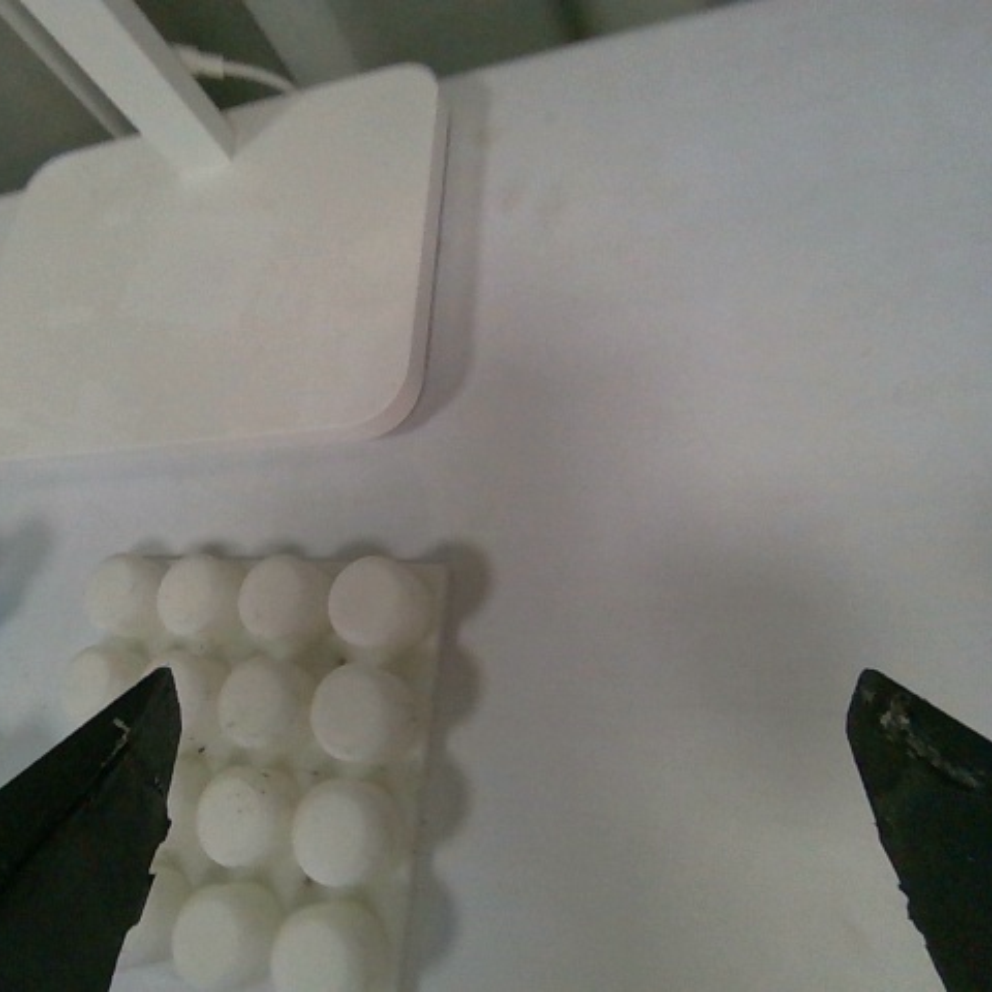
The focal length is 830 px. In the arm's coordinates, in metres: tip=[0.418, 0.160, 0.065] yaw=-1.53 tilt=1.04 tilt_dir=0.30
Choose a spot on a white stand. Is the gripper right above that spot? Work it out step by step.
White stand: pixel (234, 304)
Where the gripper would land: (659, 805)
Gap right in the image ≈ -0.131 m
Gap up in the image ≈ 0.176 m
Image right, in the arm's axes = (cos(yaw), sin(yaw)) = (cos(-1.53), sin(-1.53)) = (0.041, -0.999)
Image up, in the arm's axes = (-sin(yaw), cos(yaw)) = (0.999, 0.041)
Move = gap right * image right + gap up * image up = -0.131 * (0.041, -0.999) + 0.176 * (0.999, 0.041) = (0.170, 0.138) m
Target = tip + move = (0.418, 0.160) + (0.170, 0.138) = (0.588, 0.298) m
Length of the move = sqrt(0.170^2 + 0.138^2) = 0.219 m
Lined up (within 0.02 m)? 0.219 >= 0.02, so no
